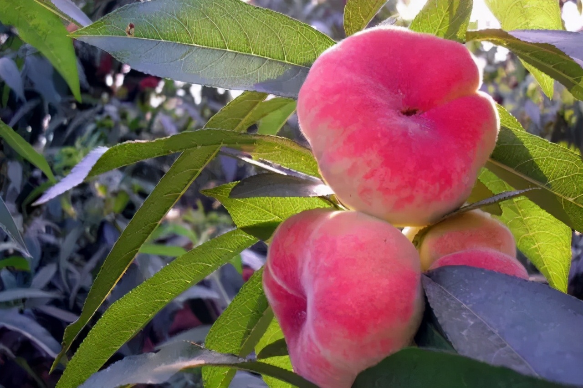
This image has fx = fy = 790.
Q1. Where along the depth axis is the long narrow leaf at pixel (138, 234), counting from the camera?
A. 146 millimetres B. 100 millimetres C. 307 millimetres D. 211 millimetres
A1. C

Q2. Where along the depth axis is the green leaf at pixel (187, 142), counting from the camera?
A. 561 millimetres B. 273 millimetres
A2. B

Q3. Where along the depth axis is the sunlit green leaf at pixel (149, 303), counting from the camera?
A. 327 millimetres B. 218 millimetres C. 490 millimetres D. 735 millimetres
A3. A

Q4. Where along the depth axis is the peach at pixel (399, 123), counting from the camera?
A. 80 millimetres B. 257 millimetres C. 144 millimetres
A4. B

